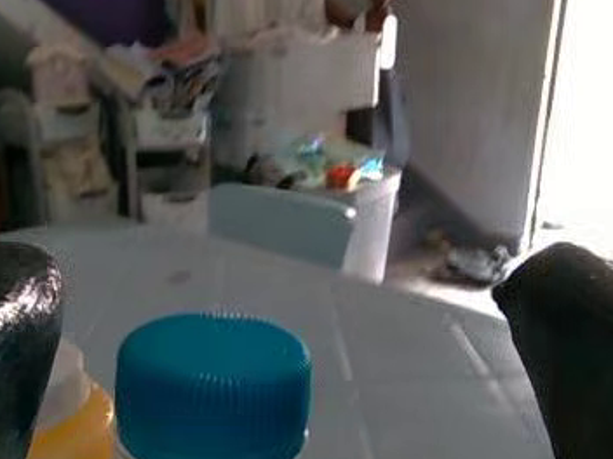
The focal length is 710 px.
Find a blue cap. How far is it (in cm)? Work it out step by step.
Position in the image: (215, 397)
Edges: (115, 399), (310, 399)
Span in pixels = 310 - 115 = 195 px
Actual span ≈ 3.0 cm
Distance = focal length · actual span / span in pixels = 710 · 3.0 / 195 = 10.9 cm
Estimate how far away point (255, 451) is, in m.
0.104
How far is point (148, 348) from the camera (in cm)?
10.8
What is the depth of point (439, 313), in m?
0.650
